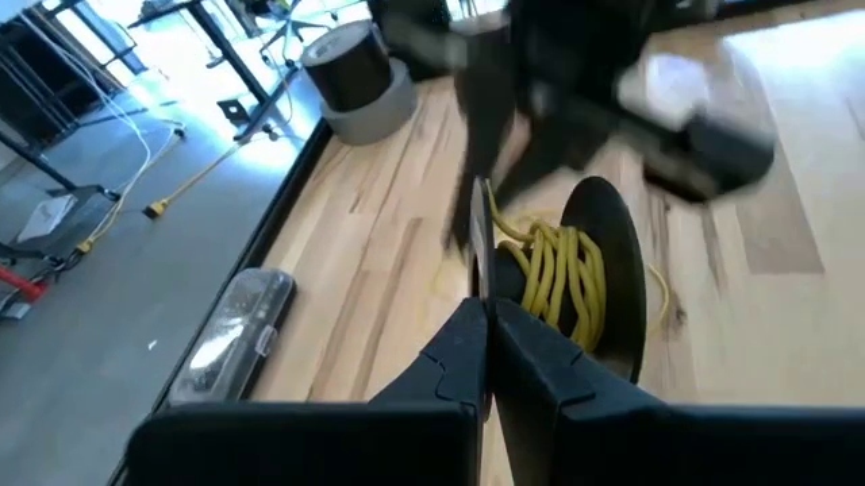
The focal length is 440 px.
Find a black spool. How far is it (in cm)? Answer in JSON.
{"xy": [343, 60], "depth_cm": 56.1}
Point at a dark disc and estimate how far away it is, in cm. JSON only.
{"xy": [623, 344], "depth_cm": 11.8}
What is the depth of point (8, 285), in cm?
255.7
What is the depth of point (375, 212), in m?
0.540
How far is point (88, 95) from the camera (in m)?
3.936
